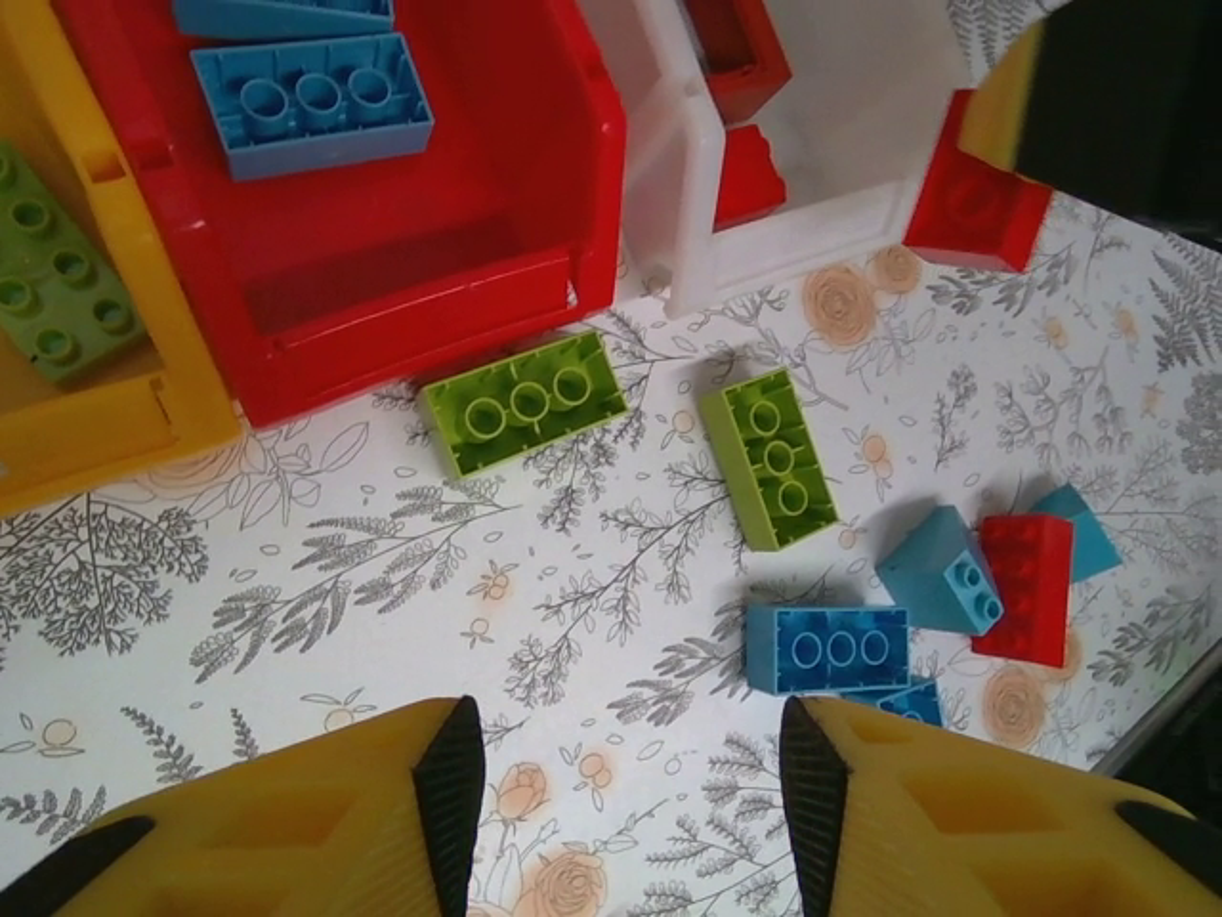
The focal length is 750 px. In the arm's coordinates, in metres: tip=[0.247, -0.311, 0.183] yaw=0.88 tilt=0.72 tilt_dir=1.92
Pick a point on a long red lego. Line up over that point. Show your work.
Long red lego: pixel (1028, 549)
Spot straight below the gripper: (426, 639)
Gap right in the image ~ 0.251 m
Gap up in the image ~ 0.028 m
Image right, in the arm's axes = (cos(yaw), sin(yaw)) = (cos(0.88), sin(0.88)) = (0.637, 0.771)
Image up, in the arm's axes = (-sin(yaw), cos(yaw)) = (-0.771, 0.637)
Move = gap right * image right + gap up * image up = 0.251 * (0.637, 0.771) + 0.028 * (-0.771, 0.637) = (0.138, 0.211) m
Goal = tip + move = (0.247, -0.311) + (0.138, 0.211) = (0.385, -0.100) m
Distance to move = sqrt(0.138**2 + 0.211**2) = 0.252 m
Already lined up (within 0.02 m)? 0.252 >= 0.02, so no
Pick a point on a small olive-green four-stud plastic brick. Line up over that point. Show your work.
Small olive-green four-stud plastic brick: pixel (499, 411)
Spot straight below the gripper: (426, 639)
Gap right in the image ~ 0.018 m
Gap up in the image ~ 0.074 m
Image right, in the arm's axes = (cos(yaw), sin(yaw)) = (cos(0.88), sin(0.88)) = (0.637, 0.771)
Image up, in the arm's axes = (-sin(yaw), cos(yaw)) = (-0.771, 0.637)
Move = gap right * image right + gap up * image up = 0.018 * (0.637, 0.771) + 0.074 * (-0.771, 0.637) = (-0.046, 0.061) m
Goal = tip + move = (0.247, -0.311) + (-0.046, 0.061) = (0.201, -0.250) m
Distance to move = sqrt((-0.046)**2 + 0.061**2) = 0.076 m
Already lined up (within 0.02 m)? 0.076 >= 0.02, so no
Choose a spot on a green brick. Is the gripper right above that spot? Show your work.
Green brick: pixel (766, 453)
Spot straight below the gripper: (426, 639)
Gap right in the image ~ 0.120 m
Gap up in the image ~ 0.064 m
Image right, in the arm's axes = (cos(yaw), sin(yaw)) = (cos(0.88), sin(0.88)) = (0.637, 0.771)
Image up, in the arm's axes = (-sin(yaw), cos(yaw)) = (-0.771, 0.637)
Move = gap right * image right + gap up * image up = 0.120 * (0.637, 0.771) + 0.064 * (-0.771, 0.637) = (0.027, 0.133) m
Goal = tip + move = (0.247, -0.311) + (0.027, 0.133) = (0.274, -0.178) m
Distance to move = sqrt(0.027**2 + 0.133**2) = 0.136 m
Lined up (within 0.02 m)? 0.136 >= 0.02, so no
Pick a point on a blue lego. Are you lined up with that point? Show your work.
Blue lego: pixel (298, 106)
Spot straight below the gripper: (426, 639)
Gap right in the image ~ -0.047 m
Gap up in the image ~ 0.162 m
Image right, in the arm's axes = (cos(yaw), sin(yaw)) = (cos(0.88), sin(0.88)) = (0.637, 0.771)
Image up, in the arm's axes = (-sin(yaw), cos(yaw)) = (-0.771, 0.637)
Move = gap right * image right + gap up * image up = -0.047 * (0.637, 0.771) + 0.162 * (-0.771, 0.637) = (-0.155, 0.067) m
Goal = tip + move = (0.247, -0.311) + (-0.155, 0.067) = (0.092, -0.244) m
Distance to move = sqrt((-0.155)**2 + 0.067**2) = 0.169 m
Lined up (within 0.02 m)? 0.169 >= 0.02, so no
